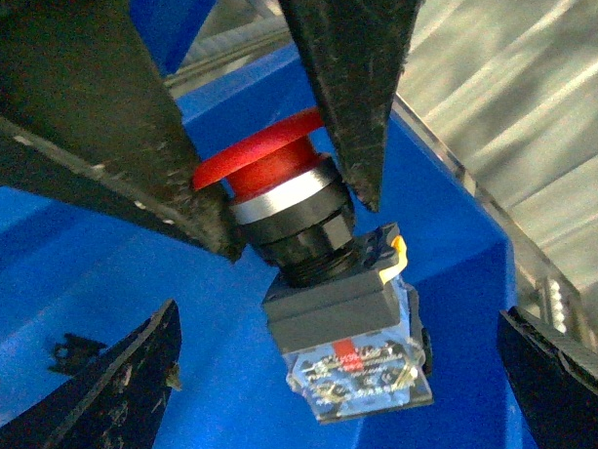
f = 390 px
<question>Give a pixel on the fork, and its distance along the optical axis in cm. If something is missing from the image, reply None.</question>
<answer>None</answer>
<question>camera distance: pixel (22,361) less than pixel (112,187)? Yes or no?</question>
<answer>No.</answer>
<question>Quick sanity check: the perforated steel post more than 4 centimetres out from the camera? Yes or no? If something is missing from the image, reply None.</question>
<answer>None</answer>
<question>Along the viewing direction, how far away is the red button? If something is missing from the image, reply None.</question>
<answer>9.0 centimetres.</answer>
